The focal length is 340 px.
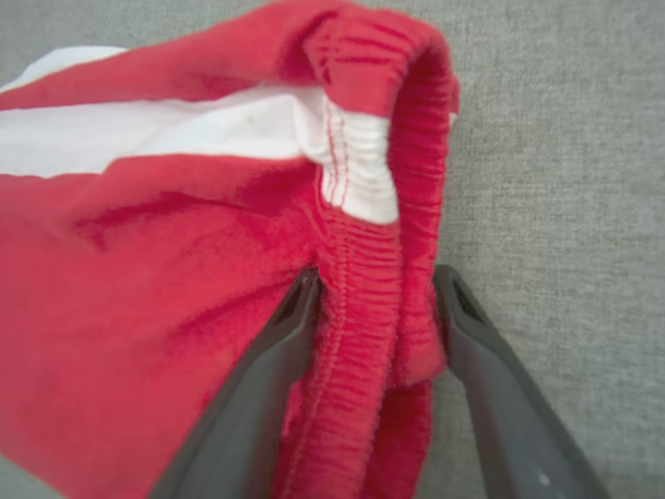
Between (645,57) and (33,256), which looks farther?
(33,256)

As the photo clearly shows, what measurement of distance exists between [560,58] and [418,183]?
5.8 cm

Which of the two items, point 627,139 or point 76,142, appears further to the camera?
point 76,142

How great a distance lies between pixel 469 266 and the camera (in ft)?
0.296

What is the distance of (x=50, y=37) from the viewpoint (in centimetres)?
20.2

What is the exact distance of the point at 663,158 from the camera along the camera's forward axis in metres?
0.077

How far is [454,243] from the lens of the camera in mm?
93

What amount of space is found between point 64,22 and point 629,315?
0.299 meters

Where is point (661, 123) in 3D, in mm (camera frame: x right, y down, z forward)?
(85, -33, 78)

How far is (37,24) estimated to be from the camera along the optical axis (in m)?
0.216

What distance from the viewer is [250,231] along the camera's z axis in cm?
11.4

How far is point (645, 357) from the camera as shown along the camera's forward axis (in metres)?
0.072

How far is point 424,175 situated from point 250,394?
0.064 metres

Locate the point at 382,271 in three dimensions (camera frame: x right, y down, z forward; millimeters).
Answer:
(12, 5, 83)

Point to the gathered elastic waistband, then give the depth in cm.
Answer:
(365, 305), 8.4 cm

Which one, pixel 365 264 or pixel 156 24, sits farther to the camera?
pixel 156 24

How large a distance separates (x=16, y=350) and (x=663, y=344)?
0.231 metres

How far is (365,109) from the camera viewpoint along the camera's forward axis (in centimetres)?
7.0
